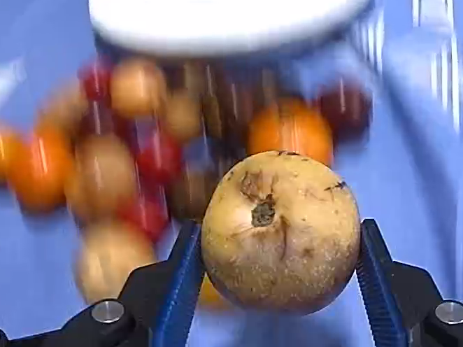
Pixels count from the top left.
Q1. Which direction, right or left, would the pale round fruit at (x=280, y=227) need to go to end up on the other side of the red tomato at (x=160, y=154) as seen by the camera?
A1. Left

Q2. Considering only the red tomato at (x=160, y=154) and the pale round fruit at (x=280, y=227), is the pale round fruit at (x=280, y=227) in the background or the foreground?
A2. The foreground

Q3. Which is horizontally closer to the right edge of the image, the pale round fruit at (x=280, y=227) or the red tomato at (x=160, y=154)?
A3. The pale round fruit

